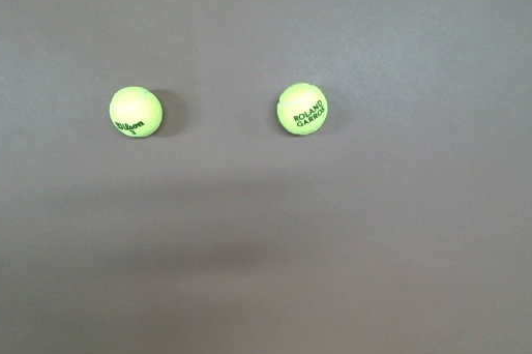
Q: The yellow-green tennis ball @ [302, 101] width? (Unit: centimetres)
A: 6.6cm
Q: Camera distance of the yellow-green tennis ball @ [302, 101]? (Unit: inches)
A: 20.2in
